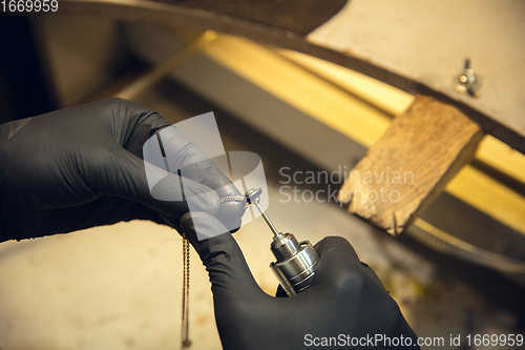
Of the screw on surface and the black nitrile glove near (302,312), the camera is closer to the black nitrile glove.
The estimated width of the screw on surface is 1.6 cm.
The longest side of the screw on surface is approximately 2.5 cm.
